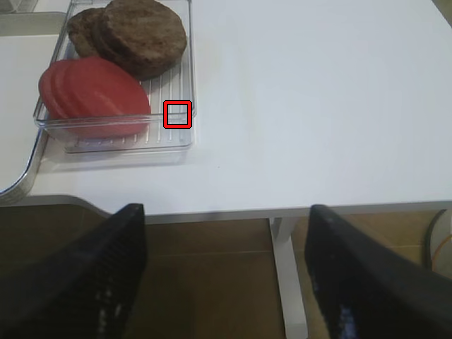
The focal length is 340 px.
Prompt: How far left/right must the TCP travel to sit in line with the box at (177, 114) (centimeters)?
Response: left 4.4

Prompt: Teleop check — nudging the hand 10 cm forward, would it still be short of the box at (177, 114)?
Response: Yes.

